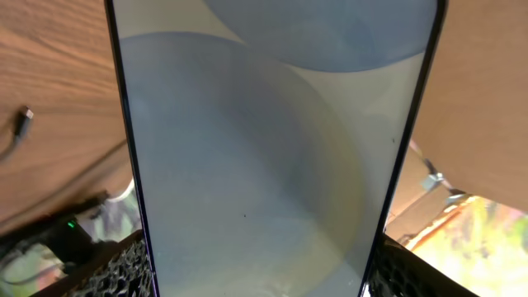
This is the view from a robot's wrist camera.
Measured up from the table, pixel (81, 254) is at 0.100 metres.
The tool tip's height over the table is 0.195 metres.
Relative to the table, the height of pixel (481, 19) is 0.245 metres.
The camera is 0.167 metres above the table.
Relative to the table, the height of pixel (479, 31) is 0.260 metres.
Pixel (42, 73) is 0.000 metres above the table.
